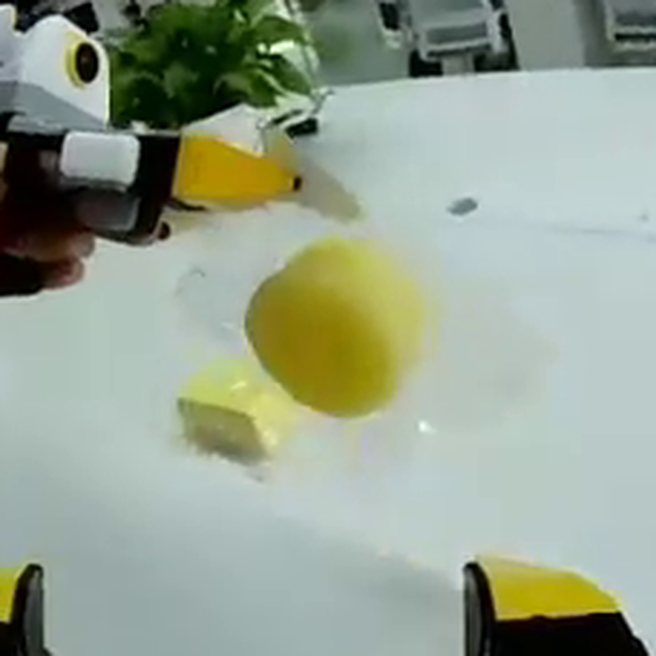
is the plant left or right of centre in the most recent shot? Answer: left
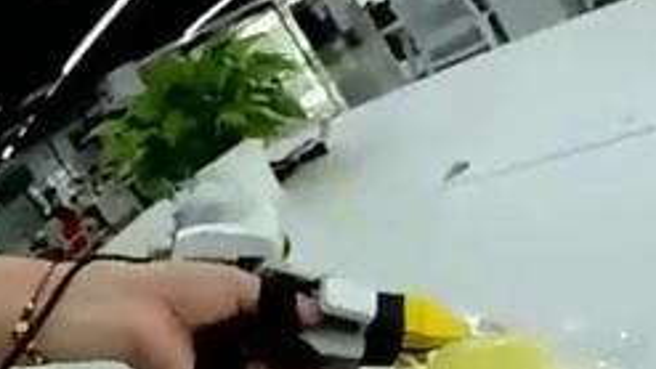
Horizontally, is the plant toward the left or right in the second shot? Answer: left
